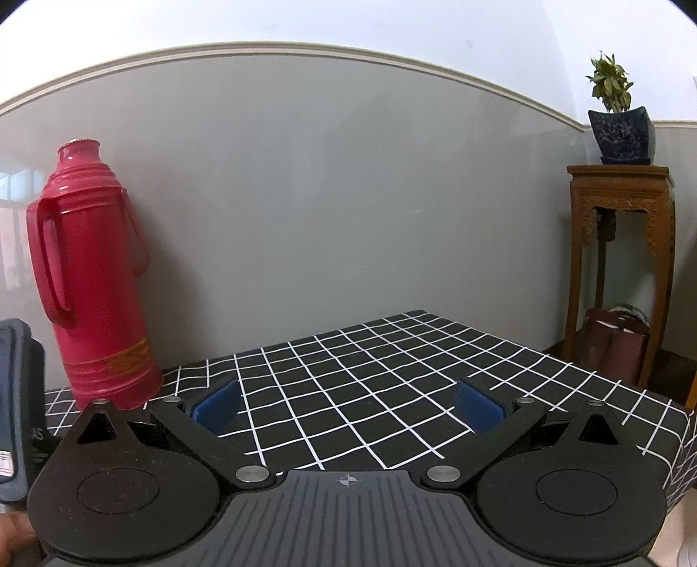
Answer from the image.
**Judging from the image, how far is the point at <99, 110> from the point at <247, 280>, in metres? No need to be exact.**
About 0.41 m, straight-line.

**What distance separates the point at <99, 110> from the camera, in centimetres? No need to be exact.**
Approximately 35 cm.

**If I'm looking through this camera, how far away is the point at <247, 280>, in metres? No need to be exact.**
Looks like 0.51 m.

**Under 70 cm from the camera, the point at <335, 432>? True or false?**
True.

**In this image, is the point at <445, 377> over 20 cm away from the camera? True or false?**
True.

